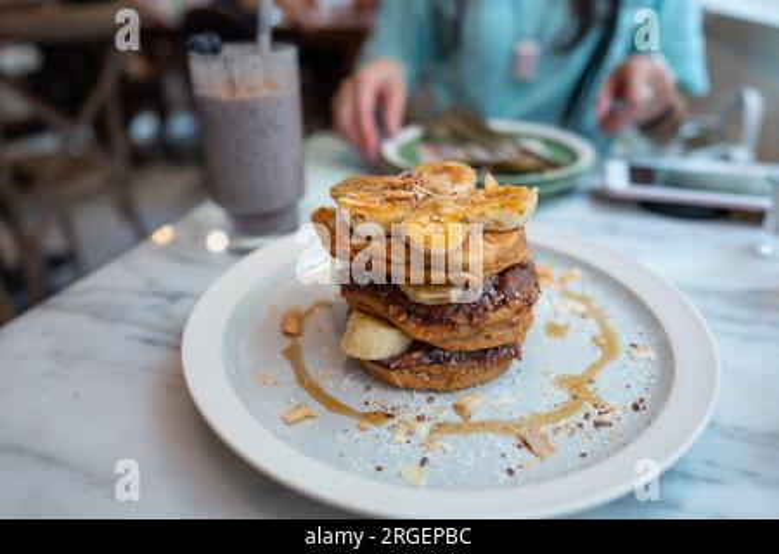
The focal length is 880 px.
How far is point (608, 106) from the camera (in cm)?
84.9
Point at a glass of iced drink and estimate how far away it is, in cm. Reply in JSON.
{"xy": [251, 134], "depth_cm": 65.4}
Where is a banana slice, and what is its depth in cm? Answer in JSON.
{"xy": [440, 293], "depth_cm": 47.5}
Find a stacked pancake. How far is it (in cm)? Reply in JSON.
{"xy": [433, 274], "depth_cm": 46.4}
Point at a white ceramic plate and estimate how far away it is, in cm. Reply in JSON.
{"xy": [463, 463], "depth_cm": 43.8}
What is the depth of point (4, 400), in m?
0.482
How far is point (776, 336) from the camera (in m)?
0.544
